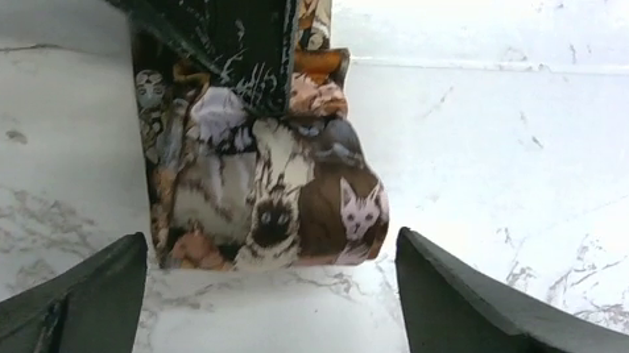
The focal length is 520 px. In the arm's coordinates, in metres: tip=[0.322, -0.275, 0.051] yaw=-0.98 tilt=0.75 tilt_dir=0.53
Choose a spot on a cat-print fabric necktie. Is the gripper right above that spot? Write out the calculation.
Cat-print fabric necktie: at (251, 192)
Going straight down, the gripper lands at: (269, 246)
Error right in the image ≈ -0.005 m
Error up in the image ≈ 0.016 m
Image right, in the arm's axes = (cos(yaw), sin(yaw)) = (cos(-0.98), sin(-0.98)) = (0.557, -0.830)
Image up, in the arm's axes = (-sin(yaw), cos(yaw)) = (0.830, 0.557)
Move = error right × image right + error up × image up = -0.005 × (0.557, -0.830) + 0.016 × (0.830, 0.557) = (0.010, 0.013) m
Goal = tip + move = (0.322, -0.275) + (0.010, 0.013) = (0.332, -0.262) m
Distance to move = √(0.010² + 0.013²) = 0.016 m
Lined up (within 0.02 m)? 0.016 < 0.02, so yes
